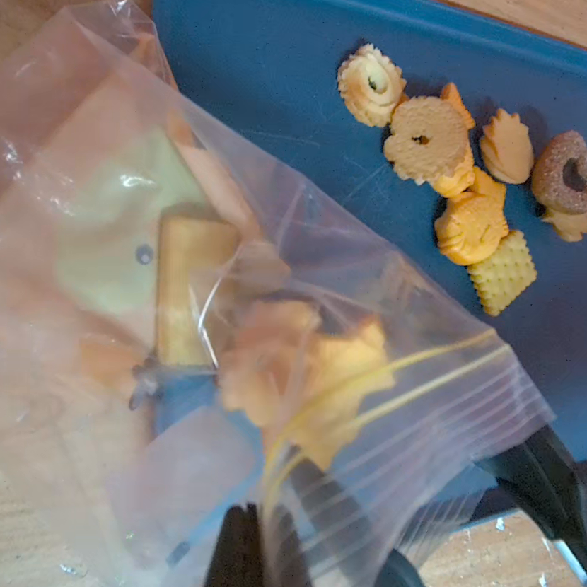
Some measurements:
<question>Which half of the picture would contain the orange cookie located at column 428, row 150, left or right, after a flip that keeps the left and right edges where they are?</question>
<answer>right</answer>
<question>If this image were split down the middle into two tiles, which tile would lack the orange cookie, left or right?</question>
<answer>left</answer>
